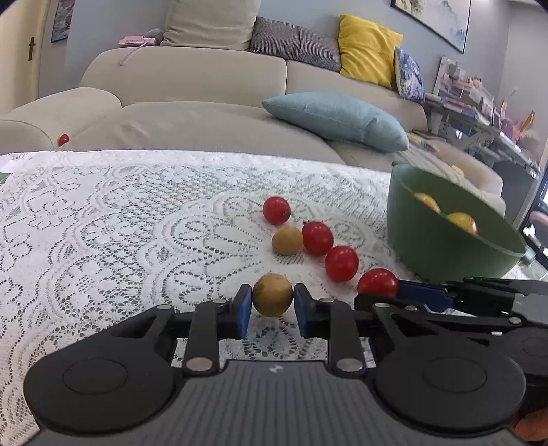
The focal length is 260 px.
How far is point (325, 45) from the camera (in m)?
1.072
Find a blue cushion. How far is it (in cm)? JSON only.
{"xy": [343, 118], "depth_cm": 66.6}
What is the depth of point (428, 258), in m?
0.210
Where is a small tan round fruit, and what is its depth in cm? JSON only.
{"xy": [273, 290], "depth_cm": 15.1}
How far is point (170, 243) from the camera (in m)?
0.216
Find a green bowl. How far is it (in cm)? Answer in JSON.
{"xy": [440, 251], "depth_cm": 19.5}
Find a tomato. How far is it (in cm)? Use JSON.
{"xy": [341, 260], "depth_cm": 20.7}
